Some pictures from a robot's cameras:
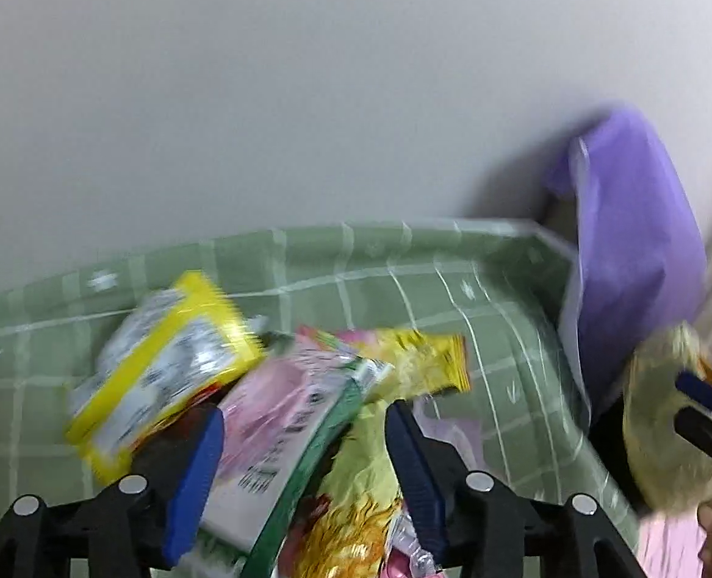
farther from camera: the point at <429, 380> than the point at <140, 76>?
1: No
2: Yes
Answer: 2: Yes
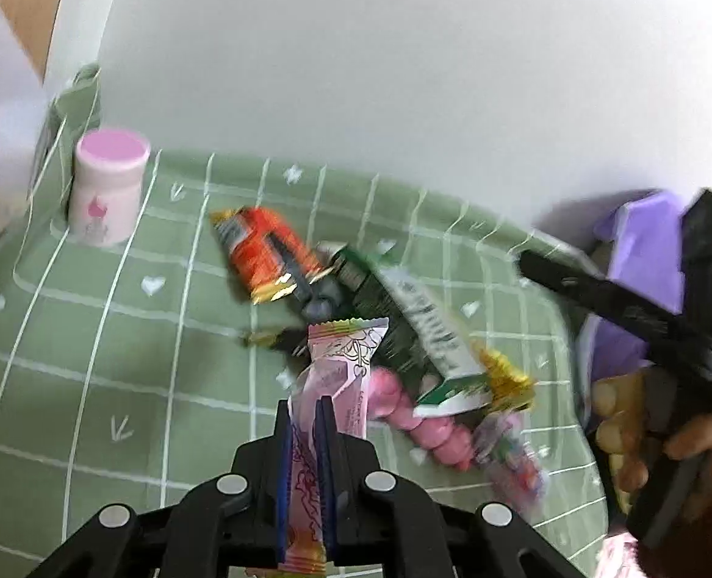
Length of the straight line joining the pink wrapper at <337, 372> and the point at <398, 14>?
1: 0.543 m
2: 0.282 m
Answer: 2: 0.282 m
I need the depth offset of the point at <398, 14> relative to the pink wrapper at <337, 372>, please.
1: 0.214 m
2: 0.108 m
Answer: 2: 0.108 m
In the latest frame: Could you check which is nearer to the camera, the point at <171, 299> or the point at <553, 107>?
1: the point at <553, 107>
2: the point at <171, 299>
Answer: 2: the point at <171, 299>
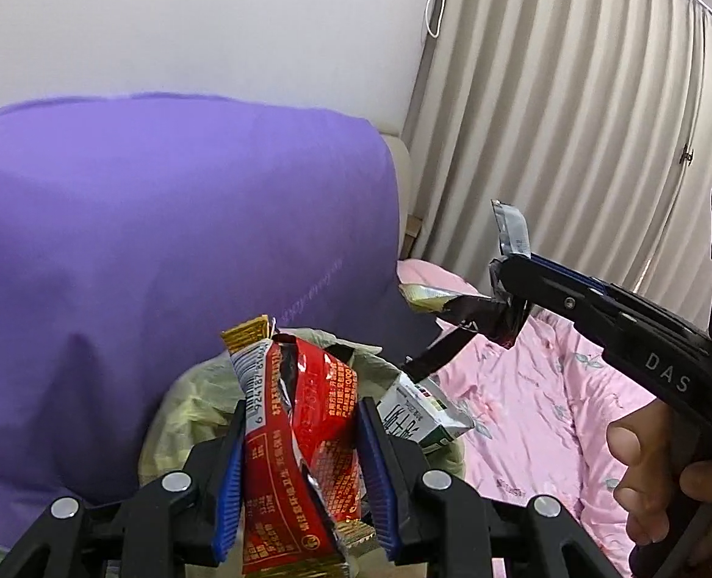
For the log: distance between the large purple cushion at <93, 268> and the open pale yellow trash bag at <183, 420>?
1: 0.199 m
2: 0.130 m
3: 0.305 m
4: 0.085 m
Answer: 2: 0.130 m
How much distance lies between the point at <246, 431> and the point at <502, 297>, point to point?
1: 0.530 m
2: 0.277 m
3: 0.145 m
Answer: 3: 0.145 m
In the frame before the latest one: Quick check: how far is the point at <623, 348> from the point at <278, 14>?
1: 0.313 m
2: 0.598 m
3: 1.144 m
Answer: 2: 0.598 m
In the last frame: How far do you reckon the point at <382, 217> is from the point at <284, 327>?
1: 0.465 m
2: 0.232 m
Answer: 1: 0.465 m
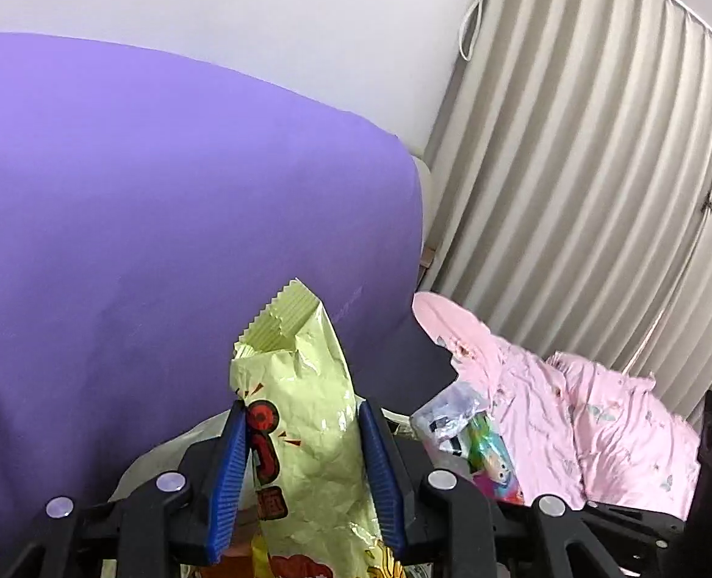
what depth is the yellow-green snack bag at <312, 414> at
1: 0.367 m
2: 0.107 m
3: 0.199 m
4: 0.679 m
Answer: 2: 0.107 m
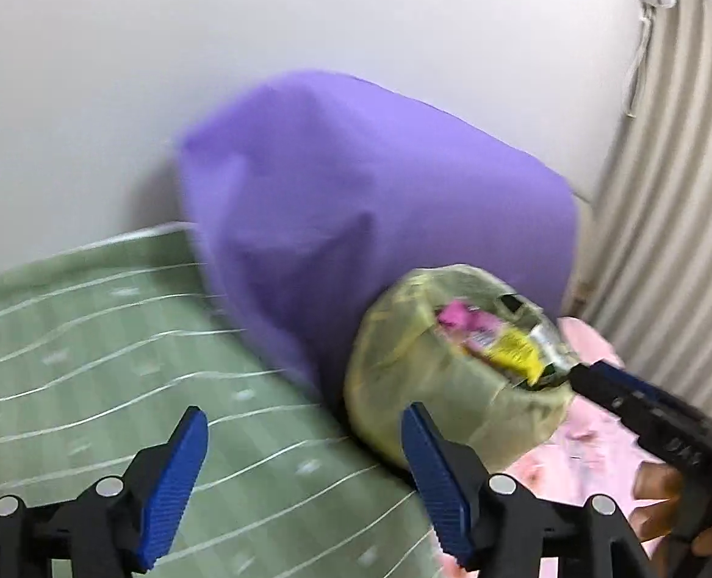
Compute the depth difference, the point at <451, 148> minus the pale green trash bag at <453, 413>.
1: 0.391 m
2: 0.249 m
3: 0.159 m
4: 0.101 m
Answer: 2: 0.249 m
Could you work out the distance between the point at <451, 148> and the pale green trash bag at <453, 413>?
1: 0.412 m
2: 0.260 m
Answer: 1: 0.412 m
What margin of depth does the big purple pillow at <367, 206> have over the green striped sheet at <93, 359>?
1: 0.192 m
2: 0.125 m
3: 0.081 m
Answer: 2: 0.125 m
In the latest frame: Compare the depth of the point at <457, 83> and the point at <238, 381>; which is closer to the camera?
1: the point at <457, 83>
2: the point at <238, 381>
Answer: 2: the point at <238, 381>
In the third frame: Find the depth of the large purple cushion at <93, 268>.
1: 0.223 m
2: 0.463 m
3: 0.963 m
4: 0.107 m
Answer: 1: 0.223 m
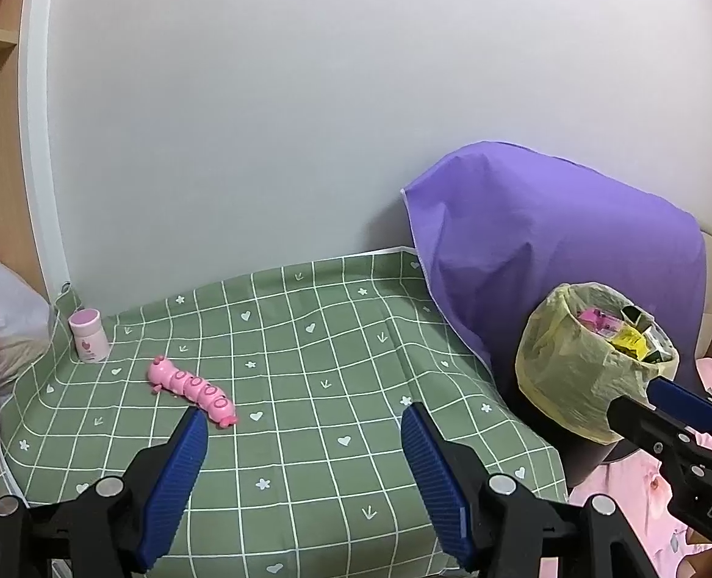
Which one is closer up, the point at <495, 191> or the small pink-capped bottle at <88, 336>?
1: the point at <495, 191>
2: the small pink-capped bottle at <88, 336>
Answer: 2: the small pink-capped bottle at <88, 336>
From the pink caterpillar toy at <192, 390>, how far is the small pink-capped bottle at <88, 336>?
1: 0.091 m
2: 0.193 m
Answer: 2: 0.193 m
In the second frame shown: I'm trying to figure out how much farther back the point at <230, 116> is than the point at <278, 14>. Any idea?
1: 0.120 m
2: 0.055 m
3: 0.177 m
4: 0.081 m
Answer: 2: 0.055 m
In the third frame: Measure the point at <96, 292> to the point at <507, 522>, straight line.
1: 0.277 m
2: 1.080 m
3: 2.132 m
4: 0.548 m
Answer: 1: 0.277 m
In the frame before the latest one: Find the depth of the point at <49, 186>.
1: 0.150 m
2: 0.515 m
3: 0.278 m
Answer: 3: 0.278 m
